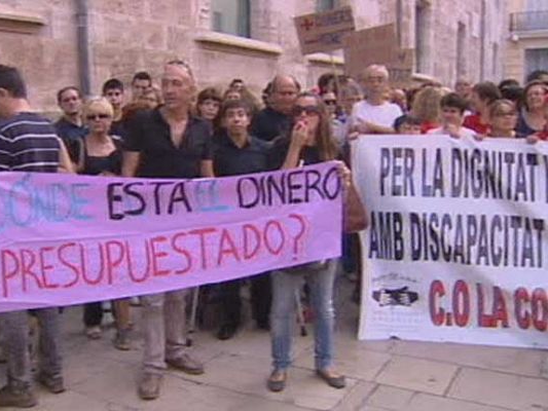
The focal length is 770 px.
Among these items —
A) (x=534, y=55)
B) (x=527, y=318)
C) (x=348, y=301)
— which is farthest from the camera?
(x=534, y=55)

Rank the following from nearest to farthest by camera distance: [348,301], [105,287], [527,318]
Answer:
[105,287], [527,318], [348,301]

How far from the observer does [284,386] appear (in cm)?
425

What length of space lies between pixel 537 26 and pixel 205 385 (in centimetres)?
3887

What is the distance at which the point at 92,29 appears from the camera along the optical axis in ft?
24.0

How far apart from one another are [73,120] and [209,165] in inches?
56.8

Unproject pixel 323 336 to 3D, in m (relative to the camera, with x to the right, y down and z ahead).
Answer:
(0.28, 0.73, 4.31)

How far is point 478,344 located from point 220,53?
229 inches

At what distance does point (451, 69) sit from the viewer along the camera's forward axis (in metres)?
21.8

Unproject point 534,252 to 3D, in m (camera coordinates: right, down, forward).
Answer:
(1.64, 0.30, 4.91)

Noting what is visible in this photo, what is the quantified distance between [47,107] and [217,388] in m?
3.68

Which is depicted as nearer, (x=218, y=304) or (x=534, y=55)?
(x=218, y=304)

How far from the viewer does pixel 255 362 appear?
4.68 m

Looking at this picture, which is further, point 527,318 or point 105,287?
point 527,318

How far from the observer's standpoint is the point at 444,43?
20.6m

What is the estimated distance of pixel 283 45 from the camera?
11252 millimetres

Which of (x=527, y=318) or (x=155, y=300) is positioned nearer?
(x=155, y=300)

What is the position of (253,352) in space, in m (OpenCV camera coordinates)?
(-0.13, 0.93, 4.84)

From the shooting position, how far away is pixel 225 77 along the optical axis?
387 inches

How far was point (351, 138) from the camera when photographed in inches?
202

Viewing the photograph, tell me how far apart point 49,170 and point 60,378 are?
116cm

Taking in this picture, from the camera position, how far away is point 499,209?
497cm

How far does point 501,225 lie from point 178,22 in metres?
5.00
